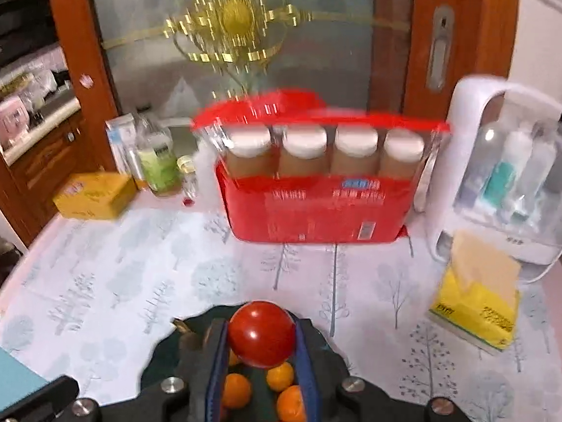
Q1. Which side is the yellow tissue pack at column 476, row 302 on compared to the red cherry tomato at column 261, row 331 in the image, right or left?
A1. right

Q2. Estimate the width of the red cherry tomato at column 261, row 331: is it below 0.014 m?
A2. no

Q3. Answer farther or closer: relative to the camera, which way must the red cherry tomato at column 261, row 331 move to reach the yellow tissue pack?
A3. farther

